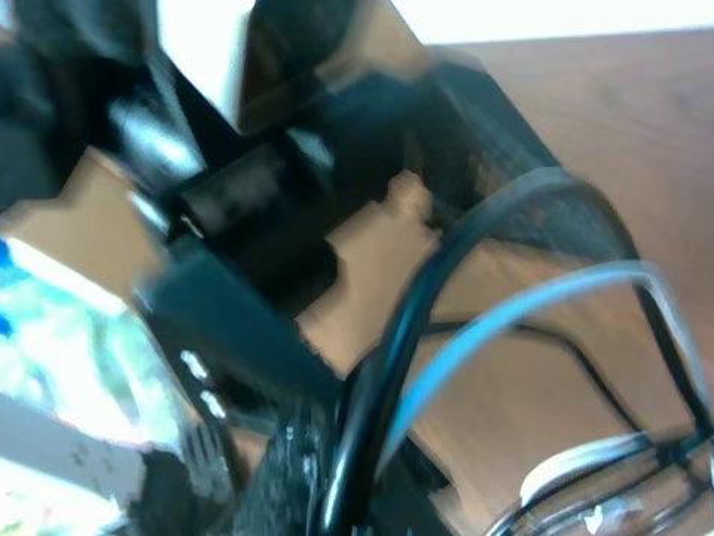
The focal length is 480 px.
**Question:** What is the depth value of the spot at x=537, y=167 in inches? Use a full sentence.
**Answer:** Seen from the camera, the spot at x=537, y=167 lies at a depth of 6.2 inches.

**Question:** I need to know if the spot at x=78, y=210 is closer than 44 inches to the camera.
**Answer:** yep

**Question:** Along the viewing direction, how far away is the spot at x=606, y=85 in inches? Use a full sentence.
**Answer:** From the viewpoint of this photo, the spot at x=606, y=85 is 22.8 inches away.

